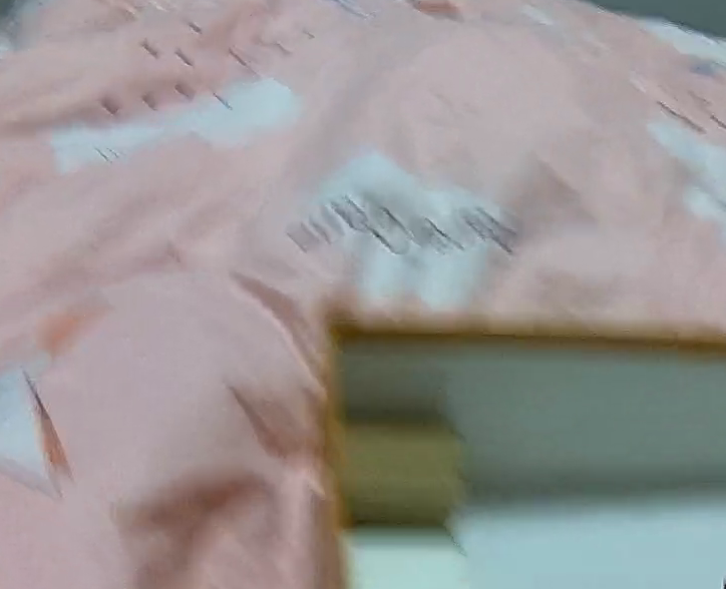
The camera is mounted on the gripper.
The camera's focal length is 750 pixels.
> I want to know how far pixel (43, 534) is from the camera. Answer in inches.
Roughly 10 inches from the viewpoint.
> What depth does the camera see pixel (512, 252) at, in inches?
I'd estimate 20 inches.
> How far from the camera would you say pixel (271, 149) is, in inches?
Estimated at 22 inches.
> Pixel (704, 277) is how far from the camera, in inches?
20 inches.
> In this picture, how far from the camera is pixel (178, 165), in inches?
About 21 inches.
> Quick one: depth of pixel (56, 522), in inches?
About 11 inches from the camera.
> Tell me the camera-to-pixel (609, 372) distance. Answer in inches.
That's 13 inches.
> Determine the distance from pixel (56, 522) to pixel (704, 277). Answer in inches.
I'd say 18 inches.
